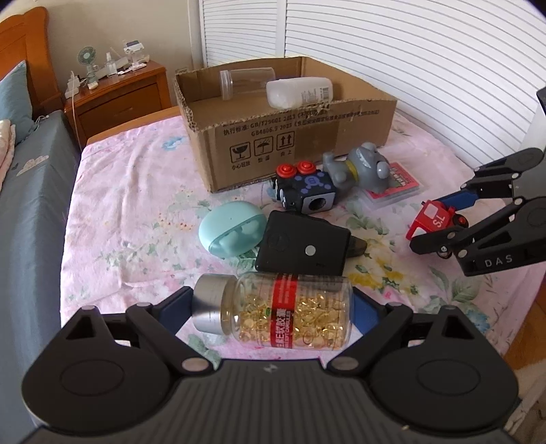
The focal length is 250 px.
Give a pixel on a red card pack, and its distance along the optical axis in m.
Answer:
(399, 184), 0.257 m

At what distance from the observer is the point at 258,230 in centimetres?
21.1

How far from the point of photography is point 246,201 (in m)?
0.23

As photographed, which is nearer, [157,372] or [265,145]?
[157,372]

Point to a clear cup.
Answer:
[247, 82]

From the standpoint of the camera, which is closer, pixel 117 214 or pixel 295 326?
pixel 295 326

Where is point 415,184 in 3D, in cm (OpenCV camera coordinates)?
(17.0, -5.2, 25.8)

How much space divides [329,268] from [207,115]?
289 millimetres

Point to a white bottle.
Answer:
[300, 92]

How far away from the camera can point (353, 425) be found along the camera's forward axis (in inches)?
1.51

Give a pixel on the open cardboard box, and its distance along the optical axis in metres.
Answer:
[307, 143], 0.258 metres

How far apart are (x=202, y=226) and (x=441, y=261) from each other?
225 mm

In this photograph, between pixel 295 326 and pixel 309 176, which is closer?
pixel 295 326

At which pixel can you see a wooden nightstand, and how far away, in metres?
(119, 99), 0.820 metres

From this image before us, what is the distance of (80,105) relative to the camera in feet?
2.33

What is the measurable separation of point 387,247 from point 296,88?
245mm

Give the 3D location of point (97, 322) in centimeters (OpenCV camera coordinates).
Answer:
(-6.4, 3.4, 7.3)

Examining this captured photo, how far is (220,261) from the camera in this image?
20.8 centimetres

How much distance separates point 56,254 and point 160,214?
35.0cm

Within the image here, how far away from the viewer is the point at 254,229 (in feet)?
0.69

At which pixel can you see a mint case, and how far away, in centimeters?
(232,229), 20.3 centimeters

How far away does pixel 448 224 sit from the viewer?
184 mm

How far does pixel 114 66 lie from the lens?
0.85 m
